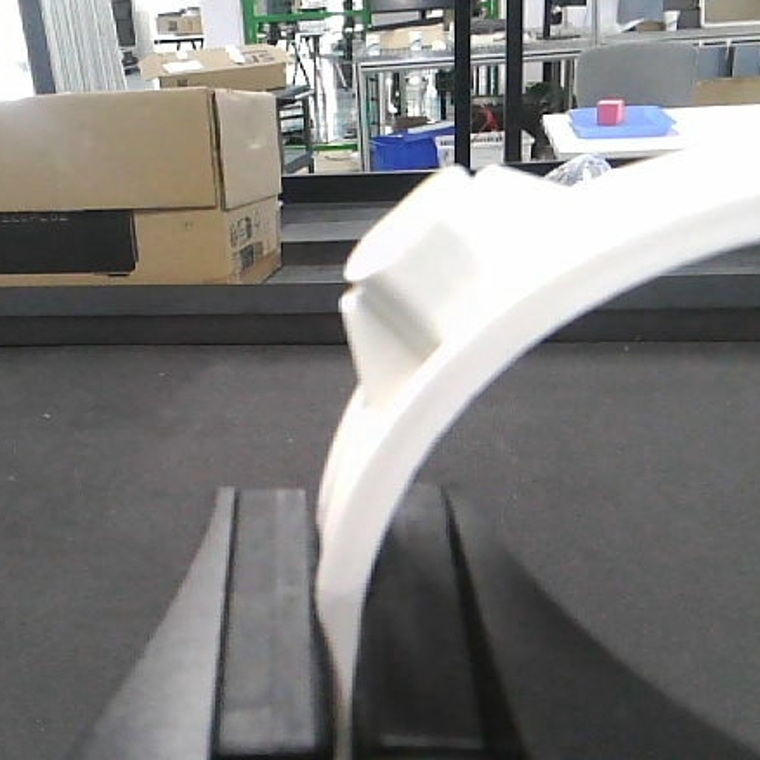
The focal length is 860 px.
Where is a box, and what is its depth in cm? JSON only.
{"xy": [47, 188], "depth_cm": 97.6}
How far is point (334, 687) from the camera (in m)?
0.077
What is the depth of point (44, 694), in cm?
52.7
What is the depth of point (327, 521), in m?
0.086
